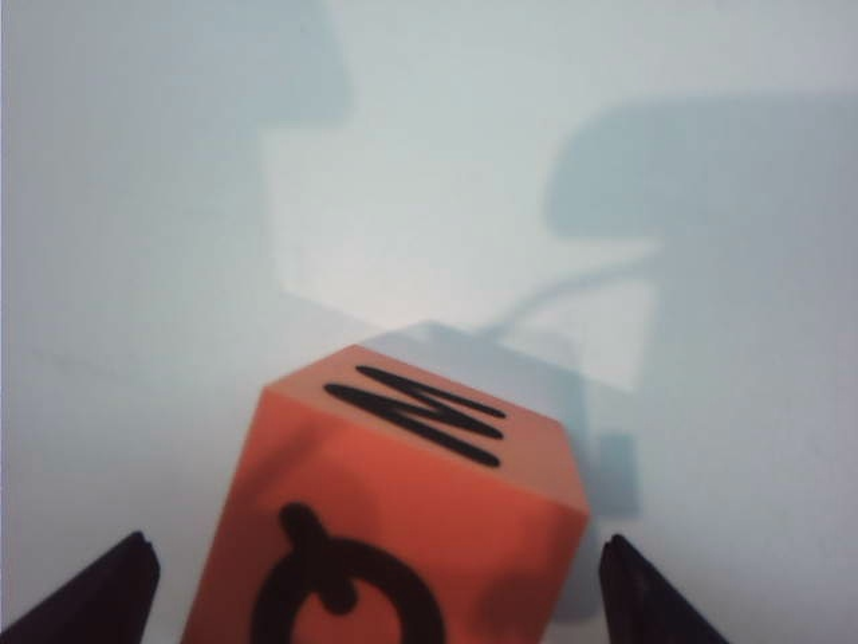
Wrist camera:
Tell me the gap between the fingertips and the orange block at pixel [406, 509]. It's 0.012 m.
